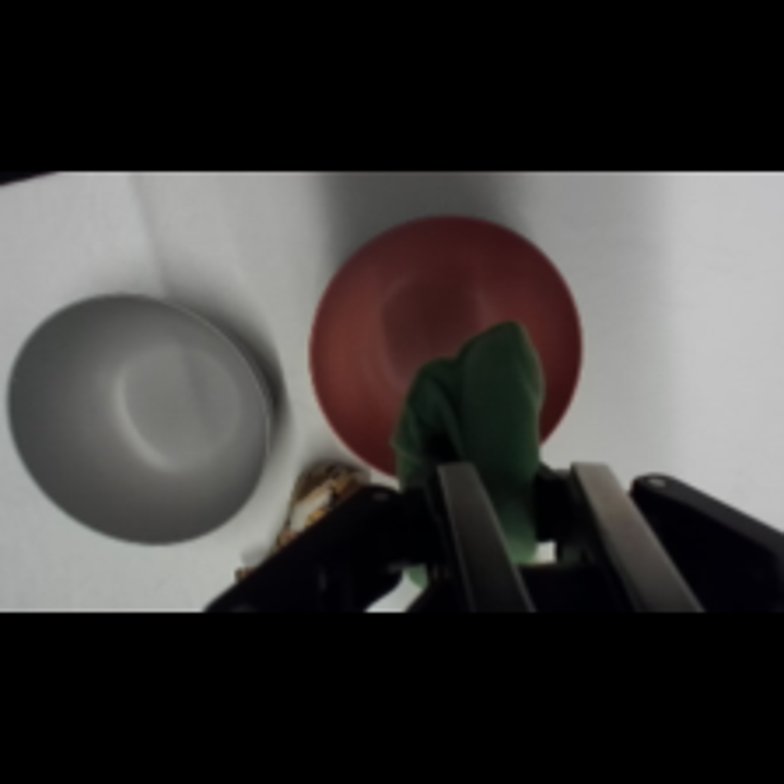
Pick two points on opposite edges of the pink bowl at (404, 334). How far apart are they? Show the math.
Real size ≈ 17.2 cm
Edges: (313, 367), (576, 308)
Apparent size = √((576 - 313)² + (367 - 308)²) = 270 px
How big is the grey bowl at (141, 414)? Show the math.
Real size ≈ 16.7 cm
Edges: (87, 521), (192, 312)
Apparent size = √((192 - 87)² + (521 - 312)²) = 234 px
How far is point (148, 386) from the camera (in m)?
0.330
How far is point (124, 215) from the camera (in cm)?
30.5
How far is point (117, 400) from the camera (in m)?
0.329
